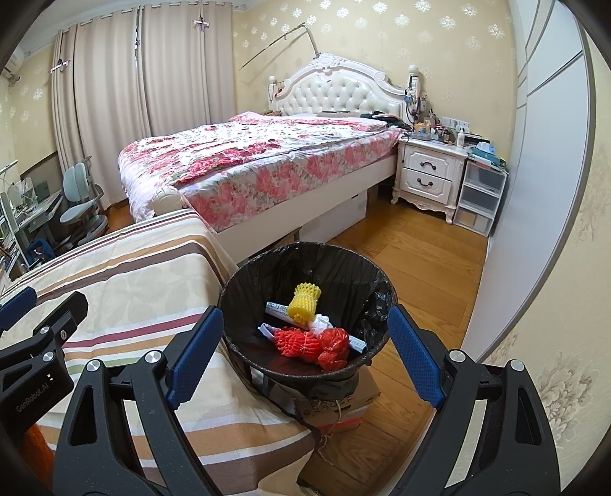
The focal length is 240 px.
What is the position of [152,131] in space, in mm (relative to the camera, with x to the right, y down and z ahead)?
(-1828, -1367, 2124)

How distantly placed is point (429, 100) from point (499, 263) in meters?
1.566

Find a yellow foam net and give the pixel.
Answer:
[303,303]

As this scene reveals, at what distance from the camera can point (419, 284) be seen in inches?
42.92

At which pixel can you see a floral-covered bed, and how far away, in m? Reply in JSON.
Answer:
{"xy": [259, 160], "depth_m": 0.829}

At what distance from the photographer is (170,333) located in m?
0.210

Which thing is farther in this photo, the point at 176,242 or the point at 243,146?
the point at 243,146

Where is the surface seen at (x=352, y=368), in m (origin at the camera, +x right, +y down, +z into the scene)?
(0.053, 0.141, 0.244)

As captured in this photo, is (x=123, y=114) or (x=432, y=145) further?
(x=123, y=114)

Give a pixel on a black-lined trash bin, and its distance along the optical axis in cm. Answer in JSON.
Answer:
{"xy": [346, 263], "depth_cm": 42.3}

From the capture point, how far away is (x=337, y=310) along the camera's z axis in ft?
1.376

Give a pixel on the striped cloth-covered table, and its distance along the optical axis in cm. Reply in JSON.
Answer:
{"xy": [126, 274], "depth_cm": 28.4}

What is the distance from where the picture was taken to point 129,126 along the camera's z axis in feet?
6.116

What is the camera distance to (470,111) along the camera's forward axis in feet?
4.392

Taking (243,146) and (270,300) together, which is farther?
(243,146)

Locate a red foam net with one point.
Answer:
(298,341)

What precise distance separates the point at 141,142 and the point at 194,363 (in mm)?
2200

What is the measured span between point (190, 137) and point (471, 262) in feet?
7.543

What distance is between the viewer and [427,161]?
145.4cm

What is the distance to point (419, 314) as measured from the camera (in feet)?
3.089

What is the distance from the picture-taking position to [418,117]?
163.6cm

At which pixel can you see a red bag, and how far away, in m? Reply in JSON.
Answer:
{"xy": [334, 345], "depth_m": 0.339}

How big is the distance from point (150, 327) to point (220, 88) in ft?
10.988
